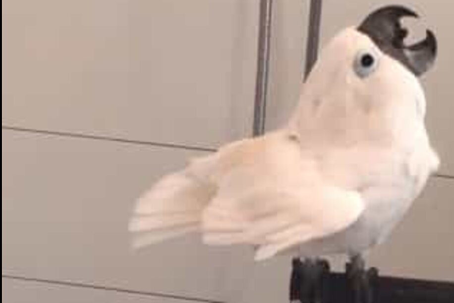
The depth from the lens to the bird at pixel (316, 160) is 4.6 feet.
